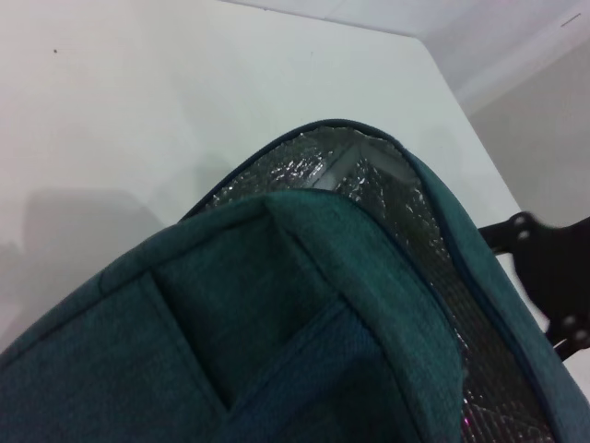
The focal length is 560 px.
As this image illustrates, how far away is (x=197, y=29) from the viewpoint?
0.487m

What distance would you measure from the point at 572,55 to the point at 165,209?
1347 millimetres

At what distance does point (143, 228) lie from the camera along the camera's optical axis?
35.3cm

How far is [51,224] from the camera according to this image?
0.312 metres

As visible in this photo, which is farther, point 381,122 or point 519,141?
point 519,141

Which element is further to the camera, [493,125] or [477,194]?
[493,125]

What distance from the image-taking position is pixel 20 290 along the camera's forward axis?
0.285 meters

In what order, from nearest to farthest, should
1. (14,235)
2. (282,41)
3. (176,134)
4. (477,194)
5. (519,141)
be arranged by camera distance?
(14,235) → (176,134) → (282,41) → (477,194) → (519,141)

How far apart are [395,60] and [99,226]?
0.563 meters

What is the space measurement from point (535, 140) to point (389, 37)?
0.873 meters

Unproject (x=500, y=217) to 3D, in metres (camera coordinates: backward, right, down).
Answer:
(-0.796, 0.297, -0.009)

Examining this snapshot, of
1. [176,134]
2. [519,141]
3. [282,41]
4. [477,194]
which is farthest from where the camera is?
[519,141]

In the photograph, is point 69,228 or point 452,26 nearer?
point 69,228

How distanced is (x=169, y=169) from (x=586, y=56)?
4.361ft

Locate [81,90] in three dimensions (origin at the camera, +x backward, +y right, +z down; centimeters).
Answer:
(-36.8, -13.5, -8.7)

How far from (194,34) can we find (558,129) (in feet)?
4.135

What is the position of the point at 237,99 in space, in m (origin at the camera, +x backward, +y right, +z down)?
(-0.483, -0.044, -0.107)

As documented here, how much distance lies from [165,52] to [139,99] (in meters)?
0.063

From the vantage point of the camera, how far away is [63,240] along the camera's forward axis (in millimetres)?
312

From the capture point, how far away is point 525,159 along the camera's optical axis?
1531 mm

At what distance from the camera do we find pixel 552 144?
1487 mm

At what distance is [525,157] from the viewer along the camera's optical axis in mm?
1528

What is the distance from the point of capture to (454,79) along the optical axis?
1145mm
